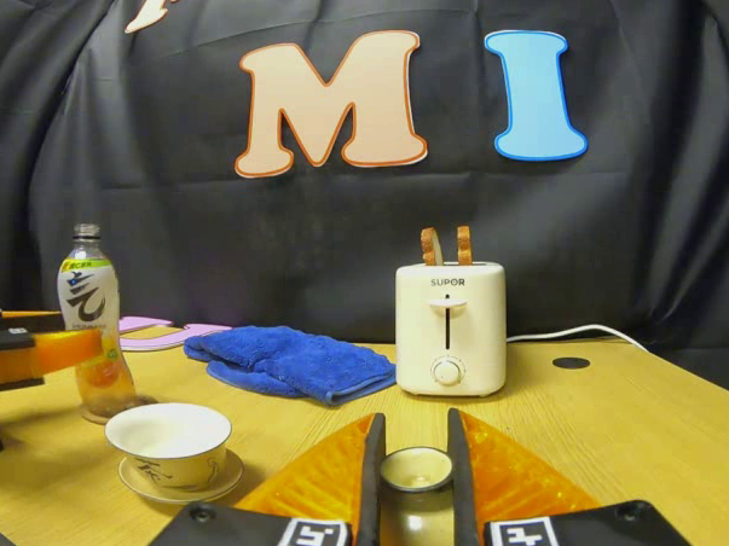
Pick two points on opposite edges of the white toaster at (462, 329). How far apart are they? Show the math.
Physical size ≈ 13.1 cm
Opposite edges: (395, 329), (505, 329)
Apparent size = 505 - 395 = 110 px
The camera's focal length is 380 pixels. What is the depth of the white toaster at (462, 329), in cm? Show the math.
Distance = focal length × physical size / apparent size = 380 × 13.1 / 110 = 45.3 cm
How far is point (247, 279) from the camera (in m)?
0.788
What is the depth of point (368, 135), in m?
0.710
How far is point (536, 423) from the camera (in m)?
0.352
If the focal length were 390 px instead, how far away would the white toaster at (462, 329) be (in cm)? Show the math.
Distance = focal length × physical size / apparent size = 390 × 13.1 / 110 = 46.4 cm
